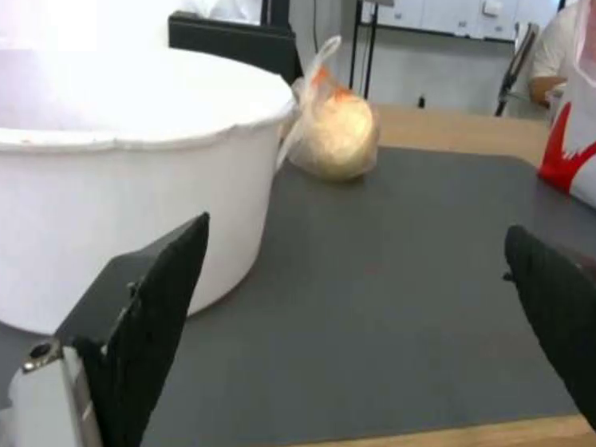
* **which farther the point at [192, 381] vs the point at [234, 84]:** The point at [234, 84].
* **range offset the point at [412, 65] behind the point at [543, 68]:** 120.1 cm.
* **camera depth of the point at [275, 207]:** 36.8 cm.
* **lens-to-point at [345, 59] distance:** 297.0 cm.
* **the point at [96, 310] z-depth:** 8.6 cm.
